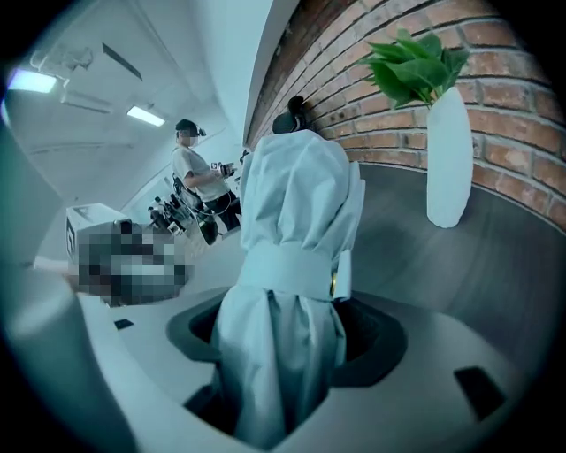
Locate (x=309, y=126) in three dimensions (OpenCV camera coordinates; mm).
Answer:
(152, -570, 676)

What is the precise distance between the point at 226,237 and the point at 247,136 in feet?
9.824

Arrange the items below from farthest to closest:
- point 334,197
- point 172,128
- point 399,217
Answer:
point 172,128 → point 399,217 → point 334,197

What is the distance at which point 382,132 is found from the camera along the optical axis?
32.9 cm

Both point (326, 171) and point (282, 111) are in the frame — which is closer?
point (326, 171)

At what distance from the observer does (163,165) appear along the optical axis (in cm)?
291.0

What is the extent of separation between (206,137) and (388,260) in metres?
4.418

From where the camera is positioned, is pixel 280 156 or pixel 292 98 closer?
pixel 280 156

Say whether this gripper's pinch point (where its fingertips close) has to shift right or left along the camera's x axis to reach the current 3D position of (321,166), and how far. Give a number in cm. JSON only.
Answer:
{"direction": "right", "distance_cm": 3.5}

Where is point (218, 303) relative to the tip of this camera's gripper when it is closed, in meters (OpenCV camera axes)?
(-0.032, -0.004, -0.037)

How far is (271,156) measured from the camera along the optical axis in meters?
0.094

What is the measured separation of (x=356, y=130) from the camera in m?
0.419

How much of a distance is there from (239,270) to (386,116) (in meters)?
0.605

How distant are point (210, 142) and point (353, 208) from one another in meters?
4.346

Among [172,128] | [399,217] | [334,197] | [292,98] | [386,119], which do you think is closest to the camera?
[334,197]

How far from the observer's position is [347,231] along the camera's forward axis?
94 mm

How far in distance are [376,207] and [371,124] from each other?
0.328m

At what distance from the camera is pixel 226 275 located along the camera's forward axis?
29.5 centimetres

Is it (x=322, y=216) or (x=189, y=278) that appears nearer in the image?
(x=322, y=216)

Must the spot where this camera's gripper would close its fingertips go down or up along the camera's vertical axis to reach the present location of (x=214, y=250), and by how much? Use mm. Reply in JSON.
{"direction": "down", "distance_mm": 42}

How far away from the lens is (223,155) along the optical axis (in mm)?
3422

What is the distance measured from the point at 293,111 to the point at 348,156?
321 mm

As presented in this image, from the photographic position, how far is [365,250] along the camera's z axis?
199mm

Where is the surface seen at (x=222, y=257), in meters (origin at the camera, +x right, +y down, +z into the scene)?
(-0.179, 0.102, 0.369)

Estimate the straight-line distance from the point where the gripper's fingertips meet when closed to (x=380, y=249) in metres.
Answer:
0.182

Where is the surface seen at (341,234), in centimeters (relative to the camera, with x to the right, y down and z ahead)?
(4.3, 0.8, 9.2)

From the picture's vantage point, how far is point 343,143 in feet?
1.732
